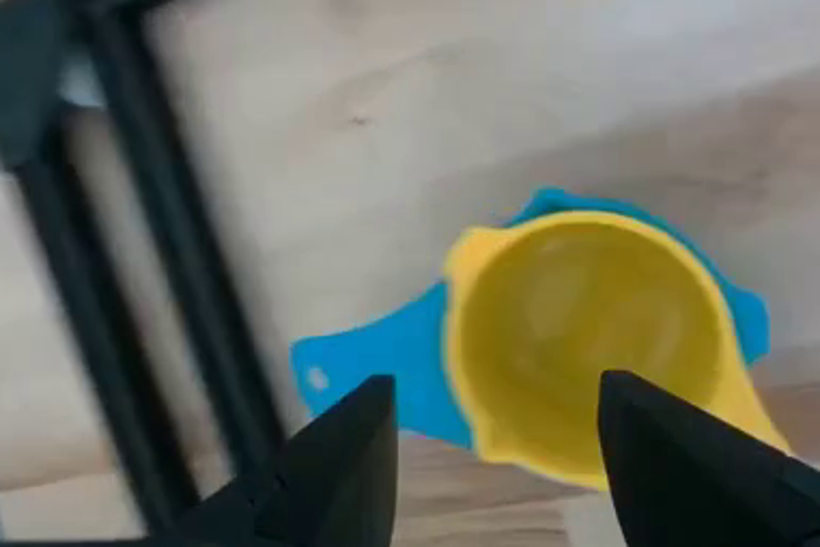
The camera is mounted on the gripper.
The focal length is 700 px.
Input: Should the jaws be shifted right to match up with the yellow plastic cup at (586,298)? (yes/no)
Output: Yes.
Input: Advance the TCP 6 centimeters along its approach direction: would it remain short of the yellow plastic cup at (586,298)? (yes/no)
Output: Yes.
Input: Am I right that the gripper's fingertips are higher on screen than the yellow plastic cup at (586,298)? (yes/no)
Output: No.
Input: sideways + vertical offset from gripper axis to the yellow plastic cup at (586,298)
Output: 3.9 centimeters to the right; 2.7 centimeters down.
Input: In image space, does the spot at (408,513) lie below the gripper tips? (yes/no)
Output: Yes.
